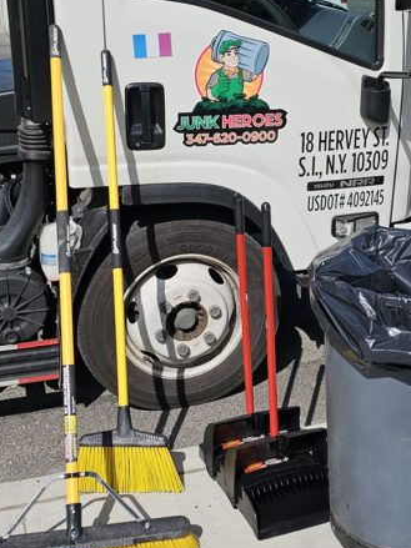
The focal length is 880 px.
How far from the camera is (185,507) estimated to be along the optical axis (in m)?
3.46

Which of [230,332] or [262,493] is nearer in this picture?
[262,493]

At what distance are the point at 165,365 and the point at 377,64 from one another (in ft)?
5.49

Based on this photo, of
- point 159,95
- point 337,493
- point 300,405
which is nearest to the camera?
point 337,493

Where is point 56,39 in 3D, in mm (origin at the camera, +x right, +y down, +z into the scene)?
(-558, -887, 3363)

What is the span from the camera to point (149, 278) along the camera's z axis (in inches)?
154

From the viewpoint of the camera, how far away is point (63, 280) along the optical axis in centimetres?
333

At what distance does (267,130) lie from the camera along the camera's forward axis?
384 centimetres

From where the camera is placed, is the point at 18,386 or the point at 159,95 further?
the point at 18,386

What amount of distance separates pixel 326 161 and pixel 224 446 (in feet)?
4.41

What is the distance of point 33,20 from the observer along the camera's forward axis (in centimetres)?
343

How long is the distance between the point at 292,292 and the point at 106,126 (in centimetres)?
241

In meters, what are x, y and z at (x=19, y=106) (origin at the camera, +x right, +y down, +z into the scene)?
(-0.76, -0.69, 3.70)

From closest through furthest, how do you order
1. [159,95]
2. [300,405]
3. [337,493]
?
[337,493] → [159,95] → [300,405]

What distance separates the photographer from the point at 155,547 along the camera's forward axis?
123 inches

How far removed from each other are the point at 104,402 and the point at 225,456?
3.67ft

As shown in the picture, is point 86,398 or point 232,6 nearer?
point 232,6

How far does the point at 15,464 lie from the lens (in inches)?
153

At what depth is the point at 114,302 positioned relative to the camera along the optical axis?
146 inches

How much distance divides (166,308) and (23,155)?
0.90 m

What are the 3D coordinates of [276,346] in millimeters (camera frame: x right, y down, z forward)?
(398, 402, 4918)

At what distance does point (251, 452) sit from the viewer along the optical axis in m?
3.46

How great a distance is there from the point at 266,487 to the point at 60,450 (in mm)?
1095
